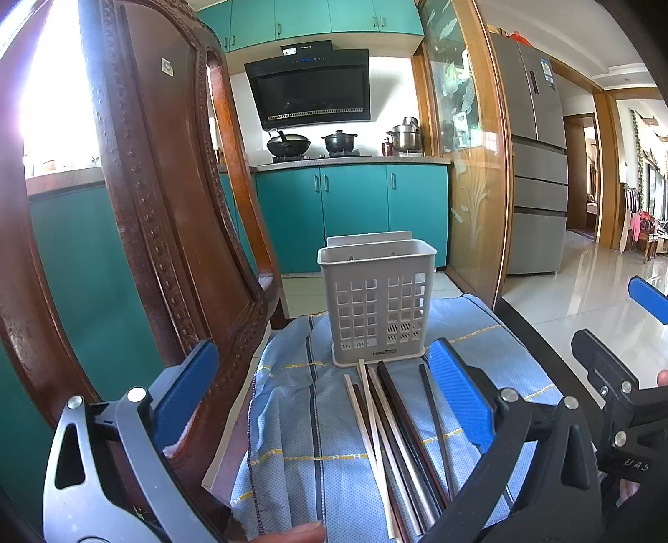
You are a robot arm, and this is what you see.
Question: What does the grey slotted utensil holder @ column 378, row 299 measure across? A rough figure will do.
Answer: around 13cm

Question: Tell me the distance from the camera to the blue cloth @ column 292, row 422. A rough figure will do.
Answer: around 25cm

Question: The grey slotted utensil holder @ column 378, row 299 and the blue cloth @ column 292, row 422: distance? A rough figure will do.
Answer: around 18cm

